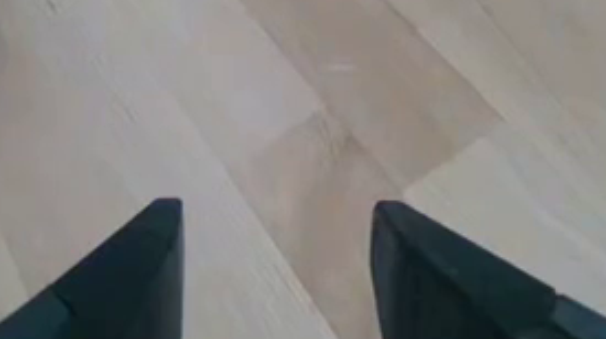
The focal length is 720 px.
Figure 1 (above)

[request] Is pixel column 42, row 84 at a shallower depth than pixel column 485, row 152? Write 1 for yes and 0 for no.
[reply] 0
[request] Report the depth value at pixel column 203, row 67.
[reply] 12.3 inches
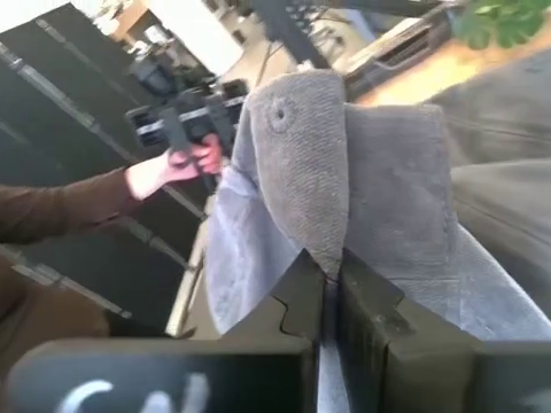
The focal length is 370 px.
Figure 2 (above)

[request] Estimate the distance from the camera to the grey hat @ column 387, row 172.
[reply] 4.5 inches
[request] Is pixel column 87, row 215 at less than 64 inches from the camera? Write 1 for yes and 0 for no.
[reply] 1
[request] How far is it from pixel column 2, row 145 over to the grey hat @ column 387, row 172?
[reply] 104.0 inches
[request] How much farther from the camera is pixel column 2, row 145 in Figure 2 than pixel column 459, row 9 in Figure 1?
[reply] 74.5 inches
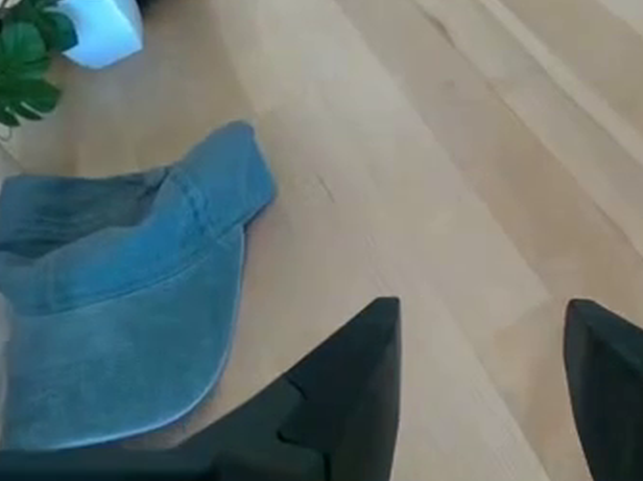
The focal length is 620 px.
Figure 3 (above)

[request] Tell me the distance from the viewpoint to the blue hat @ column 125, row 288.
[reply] 14.3 inches
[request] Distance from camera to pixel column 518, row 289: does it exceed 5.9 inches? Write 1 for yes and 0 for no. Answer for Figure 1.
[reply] 0
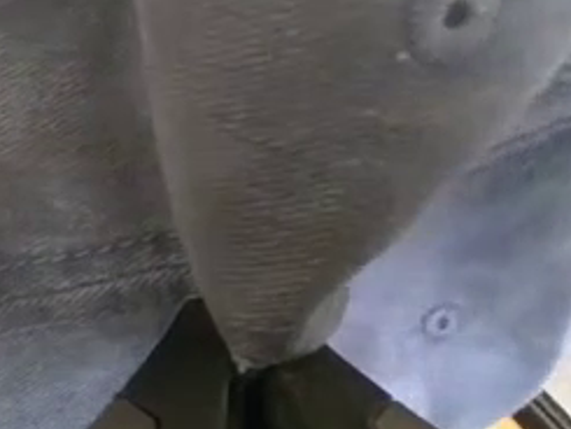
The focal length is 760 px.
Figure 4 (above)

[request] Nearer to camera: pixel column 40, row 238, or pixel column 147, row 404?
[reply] pixel column 147, row 404
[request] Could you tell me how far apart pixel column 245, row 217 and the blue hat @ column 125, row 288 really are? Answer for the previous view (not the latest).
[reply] 3.1 inches
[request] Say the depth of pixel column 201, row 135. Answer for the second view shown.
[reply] 22.0 inches
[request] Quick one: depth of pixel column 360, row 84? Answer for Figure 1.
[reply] 11.6 inches
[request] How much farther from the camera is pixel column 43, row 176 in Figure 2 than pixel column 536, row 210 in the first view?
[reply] 80.9 inches
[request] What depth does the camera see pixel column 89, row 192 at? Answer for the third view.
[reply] 18.2 inches
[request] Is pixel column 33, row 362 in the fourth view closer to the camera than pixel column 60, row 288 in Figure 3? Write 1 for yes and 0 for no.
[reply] 1
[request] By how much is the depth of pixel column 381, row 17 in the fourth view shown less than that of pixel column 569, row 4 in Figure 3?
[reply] 12.4 inches
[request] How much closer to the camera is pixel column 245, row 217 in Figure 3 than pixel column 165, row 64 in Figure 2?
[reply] 8.6 inches
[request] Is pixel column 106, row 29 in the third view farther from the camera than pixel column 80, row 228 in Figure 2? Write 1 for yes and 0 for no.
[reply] 0
